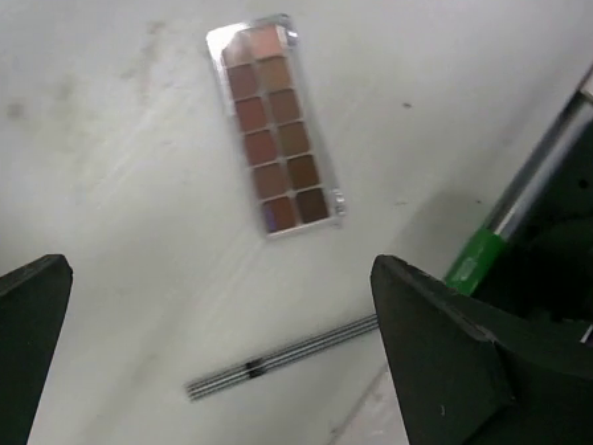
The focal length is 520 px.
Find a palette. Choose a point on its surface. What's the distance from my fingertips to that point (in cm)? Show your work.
Where the fingertips would meet: pixel (227, 266), depth ~ 14.9 cm
Palette: pixel (254, 53), depth ~ 31.9 cm
Forward = object depth - fingertip depth = 31.9 - 14.9 = 17.0 cm
Right of the fingertips ~ 1.0 cm
Down from the fingertips ~ -11.3 cm
Straight-line distance = sqrt(forward**2 + right**2 + down**2) = sqrt(17.0**2 + 1.0**2 + (-11.3)**2) = 20.4 cm
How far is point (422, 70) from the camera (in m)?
0.330
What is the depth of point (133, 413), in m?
0.298
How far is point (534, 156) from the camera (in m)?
0.332
